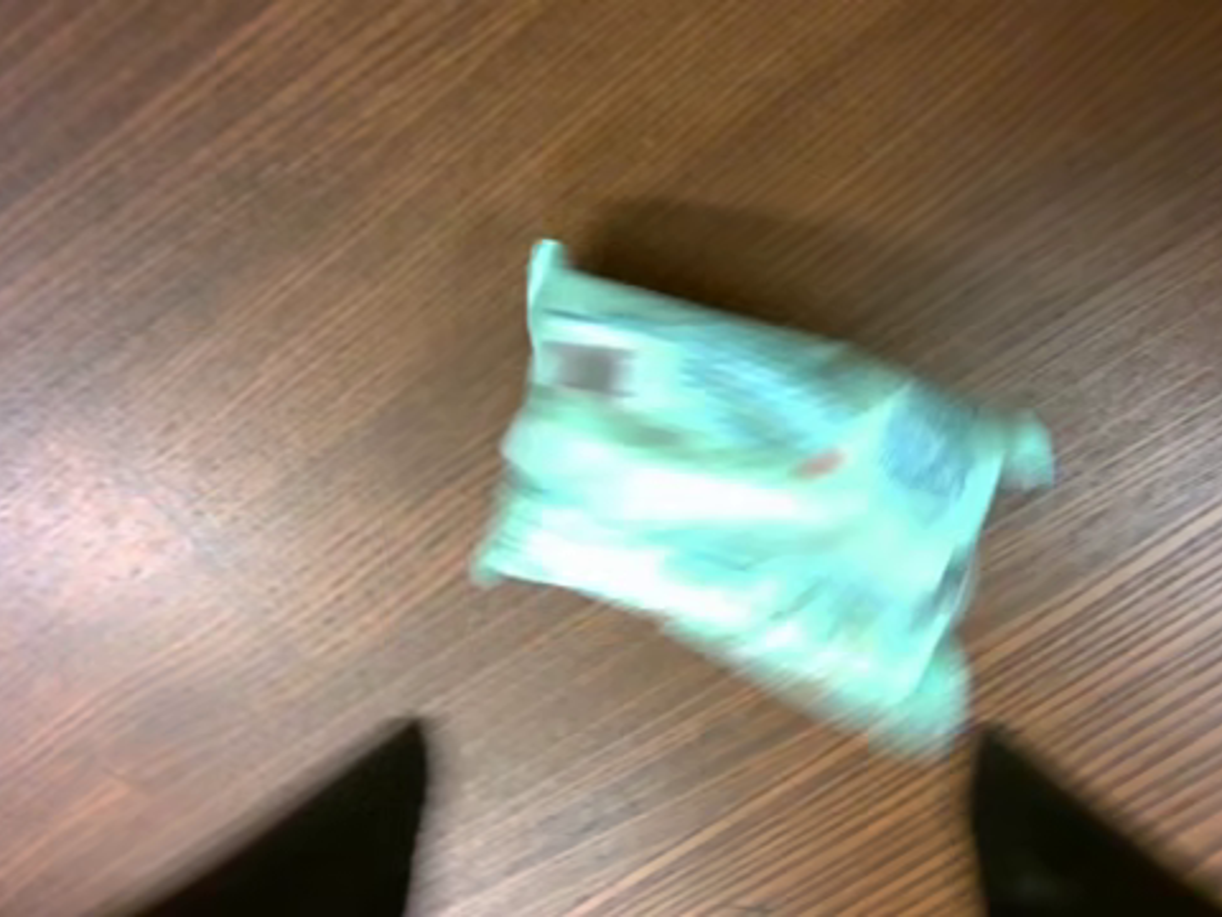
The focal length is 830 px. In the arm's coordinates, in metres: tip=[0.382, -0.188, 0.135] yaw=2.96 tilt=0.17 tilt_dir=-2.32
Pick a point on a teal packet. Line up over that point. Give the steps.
Teal packet: pixel (752, 482)
Going straight down, the gripper lands at: (659, 475)
Error right in the image ~ 0.023 m
Error up in the image ~ -0.003 m
Image right, in the arm's axes = (cos(yaw), sin(yaw)) = (cos(2.96), sin(2.96)) = (-0.984, 0.181)
Image up, in the arm's axes = (-sin(yaw), cos(yaw)) = (-0.181, -0.984)
Move = error right * image right + error up * image up = 0.023 * (-0.984, 0.181) + (-0.003) * (-0.181, -0.984) = (-0.022, 0.007) m
New position = tip + move = (0.382, -0.188) + (-0.022, 0.007) = (0.360, -0.181) m
Length of the move = sqrt((-0.022)**2 + 0.007**2) = 0.023 m
Lined up to begin with (within 0.02 m)? 0.023 >= 0.02, so no
